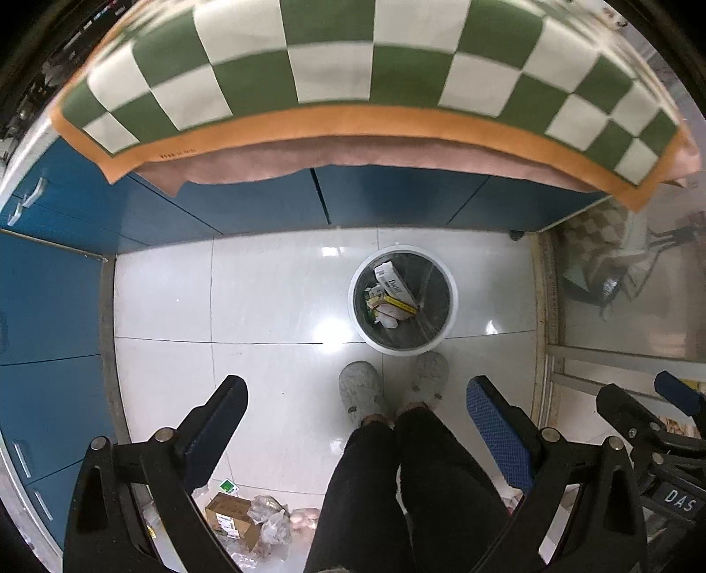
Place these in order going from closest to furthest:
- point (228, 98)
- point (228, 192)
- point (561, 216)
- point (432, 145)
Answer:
point (228, 98) < point (432, 145) < point (228, 192) < point (561, 216)

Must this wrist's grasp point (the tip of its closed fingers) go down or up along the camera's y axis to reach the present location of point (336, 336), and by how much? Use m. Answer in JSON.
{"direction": "down", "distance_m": 0.077}

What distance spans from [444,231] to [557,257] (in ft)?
1.461

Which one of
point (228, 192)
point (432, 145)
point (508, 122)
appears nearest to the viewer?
point (508, 122)

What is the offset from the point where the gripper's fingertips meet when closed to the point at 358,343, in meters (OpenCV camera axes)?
(0.011, 0.099, 0.712)

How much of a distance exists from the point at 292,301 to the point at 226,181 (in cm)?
53.8

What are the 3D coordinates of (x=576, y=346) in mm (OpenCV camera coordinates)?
(766, 156, 692)

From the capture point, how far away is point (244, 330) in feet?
2.811

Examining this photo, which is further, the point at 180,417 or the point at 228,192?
the point at 180,417

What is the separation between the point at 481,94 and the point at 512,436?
0.964 ft

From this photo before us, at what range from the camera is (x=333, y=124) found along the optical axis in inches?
9.68

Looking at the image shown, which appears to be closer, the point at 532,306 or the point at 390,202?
the point at 390,202

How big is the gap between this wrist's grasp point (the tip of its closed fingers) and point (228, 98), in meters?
0.274

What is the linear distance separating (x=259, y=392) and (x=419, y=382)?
0.527m

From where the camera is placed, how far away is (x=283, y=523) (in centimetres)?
73.1

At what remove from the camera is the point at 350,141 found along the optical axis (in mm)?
284

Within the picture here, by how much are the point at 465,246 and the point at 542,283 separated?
1.117ft

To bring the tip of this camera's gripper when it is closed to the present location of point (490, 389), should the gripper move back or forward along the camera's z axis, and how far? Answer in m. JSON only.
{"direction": "back", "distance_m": 0.034}

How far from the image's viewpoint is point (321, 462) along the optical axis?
81.8 centimetres

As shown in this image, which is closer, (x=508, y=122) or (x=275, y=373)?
(x=508, y=122)

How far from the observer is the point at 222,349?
2.808 ft

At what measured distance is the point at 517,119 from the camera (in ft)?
0.704

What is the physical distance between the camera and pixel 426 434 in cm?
55.5

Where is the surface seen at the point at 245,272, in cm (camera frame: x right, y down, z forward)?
(-37.3, -9.9, 86.8)

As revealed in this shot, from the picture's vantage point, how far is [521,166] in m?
0.294

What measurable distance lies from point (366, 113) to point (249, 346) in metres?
0.799

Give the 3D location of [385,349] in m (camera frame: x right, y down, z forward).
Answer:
(0.067, 0.104, 0.574)
